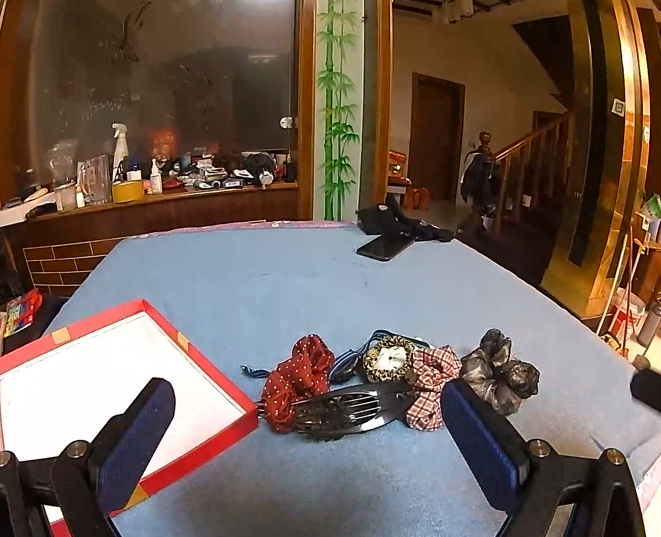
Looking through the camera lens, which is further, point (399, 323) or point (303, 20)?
point (303, 20)

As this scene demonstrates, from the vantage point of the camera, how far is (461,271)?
2.019ft

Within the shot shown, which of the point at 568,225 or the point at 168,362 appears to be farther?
the point at 568,225

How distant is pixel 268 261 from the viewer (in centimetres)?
60.4

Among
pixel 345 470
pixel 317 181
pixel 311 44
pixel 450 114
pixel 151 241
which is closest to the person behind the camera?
pixel 345 470

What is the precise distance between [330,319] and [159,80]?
1.009m

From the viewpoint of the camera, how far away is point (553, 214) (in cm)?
252.0

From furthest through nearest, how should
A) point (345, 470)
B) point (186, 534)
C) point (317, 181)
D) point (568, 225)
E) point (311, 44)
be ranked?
point (568, 225) → point (317, 181) → point (311, 44) → point (345, 470) → point (186, 534)

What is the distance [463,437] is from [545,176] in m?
3.688

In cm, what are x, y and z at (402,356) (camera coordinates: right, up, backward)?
(7.3, -8.8, -30.1)

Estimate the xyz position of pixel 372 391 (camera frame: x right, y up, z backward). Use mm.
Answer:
(38, -106, -258)

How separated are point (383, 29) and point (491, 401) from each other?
1061 millimetres

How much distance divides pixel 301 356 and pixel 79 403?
24.9 cm

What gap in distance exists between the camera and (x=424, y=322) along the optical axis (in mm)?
441

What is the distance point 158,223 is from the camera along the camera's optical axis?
85.2cm

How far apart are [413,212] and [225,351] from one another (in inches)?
168.85

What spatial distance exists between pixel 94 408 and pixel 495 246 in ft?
10.019

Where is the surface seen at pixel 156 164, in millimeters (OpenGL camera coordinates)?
(-528, 332, -824)

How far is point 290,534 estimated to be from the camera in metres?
0.164

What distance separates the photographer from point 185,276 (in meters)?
0.531

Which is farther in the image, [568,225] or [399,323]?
[568,225]

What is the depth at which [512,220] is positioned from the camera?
285.4 cm

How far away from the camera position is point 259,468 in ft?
0.711
